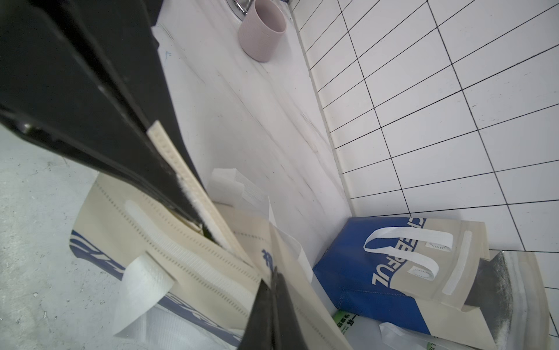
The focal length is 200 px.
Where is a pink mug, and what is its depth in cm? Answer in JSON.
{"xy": [263, 26], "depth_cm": 44.0}
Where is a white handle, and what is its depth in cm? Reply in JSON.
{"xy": [439, 237], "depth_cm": 34.2}
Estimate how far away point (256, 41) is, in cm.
46.8
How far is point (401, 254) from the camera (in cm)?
34.1
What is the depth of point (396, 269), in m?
0.326
